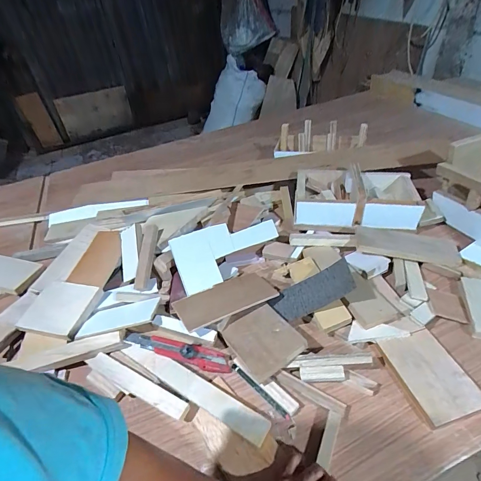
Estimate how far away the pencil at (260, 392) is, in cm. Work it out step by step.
Edge pixels: (232, 364), (289, 419)
Real size across the line of sight ≈ 12.0 cm
Size in the image = √((289 - 232)² + (419 - 364)²) = 79 px
Focal length ≈ 320 px
Distance = focal length · real size / size in the image = 320 · 12.0 / 79 = 48.6 cm
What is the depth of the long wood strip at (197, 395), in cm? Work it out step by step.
Edge pixels: (129, 346), (266, 435)
Real size across the line of sight ≈ 24.8 cm
Size in the image = √((266 - 129)² + (435 - 346)²) = 163 px
Distance = focal length · real size / size in the image = 320 · 24.8 / 163 = 48.7 cm
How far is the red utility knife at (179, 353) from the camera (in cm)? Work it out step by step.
Edge pixels: (126, 337), (231, 366)
Real size across the line of sight ≈ 17.9 cm
Size in the image = √((231 - 126)² + (366 - 337)²) = 109 px
Distance = focal length · real size / size in the image = 320 · 17.9 / 109 = 52.6 cm
